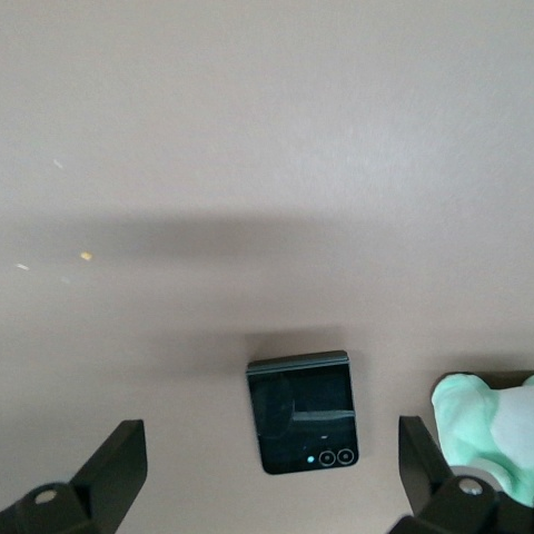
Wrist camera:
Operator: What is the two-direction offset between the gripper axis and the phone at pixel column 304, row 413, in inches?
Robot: right 0.6 inches, then down 2.1 inches
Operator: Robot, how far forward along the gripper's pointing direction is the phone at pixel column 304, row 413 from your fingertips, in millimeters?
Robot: ~126 millimeters
